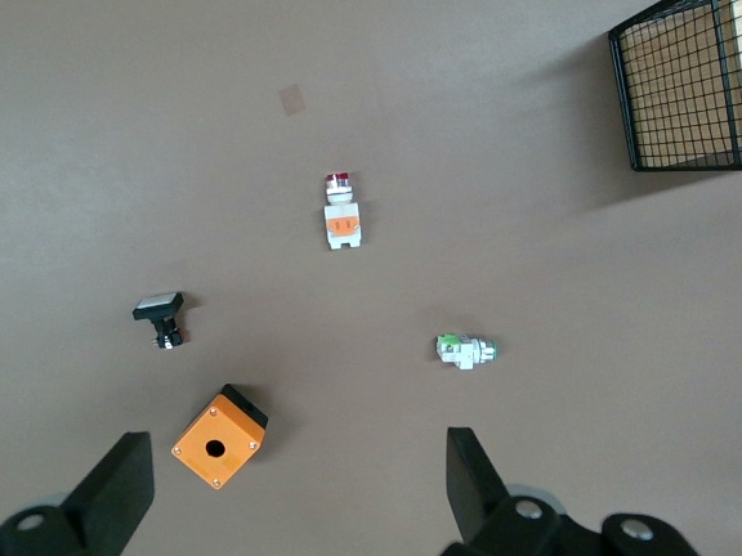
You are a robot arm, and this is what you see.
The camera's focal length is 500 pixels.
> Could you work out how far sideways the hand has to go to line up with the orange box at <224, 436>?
Roughly 11.2 cm to the left for the orange box at <224, 436>.
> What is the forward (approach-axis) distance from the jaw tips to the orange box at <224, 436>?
Looks like 37.8 cm.
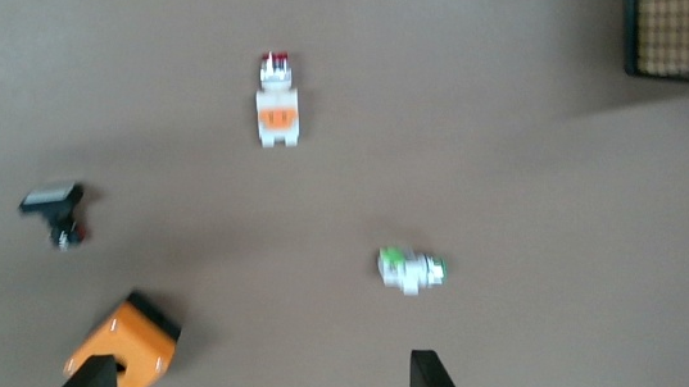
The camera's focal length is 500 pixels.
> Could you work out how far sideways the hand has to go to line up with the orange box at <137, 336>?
Roughly 14.5 cm to the left for the orange box at <137, 336>.
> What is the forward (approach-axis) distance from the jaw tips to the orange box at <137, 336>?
Looks like 30.4 cm.
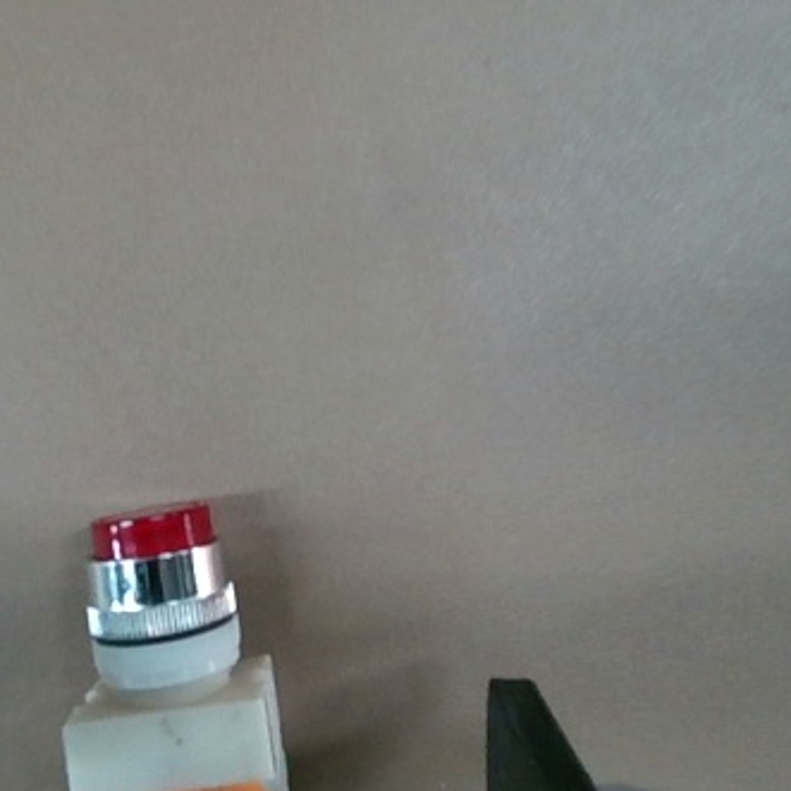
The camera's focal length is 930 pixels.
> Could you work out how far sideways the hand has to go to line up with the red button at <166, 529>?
Roughly 1.1 cm to the left for the red button at <166, 529>.
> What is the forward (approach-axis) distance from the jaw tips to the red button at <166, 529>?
Looks like 1.2 cm.
